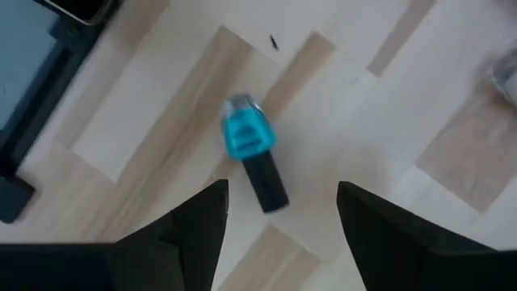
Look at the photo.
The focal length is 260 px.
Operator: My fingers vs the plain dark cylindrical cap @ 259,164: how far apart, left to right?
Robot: Looks like 1.0 centimeters left.
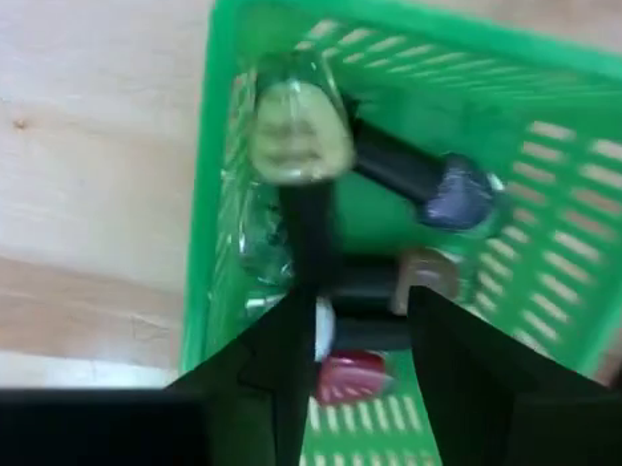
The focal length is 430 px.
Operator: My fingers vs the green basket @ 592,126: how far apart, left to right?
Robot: Looks like 6.5 centimeters right.
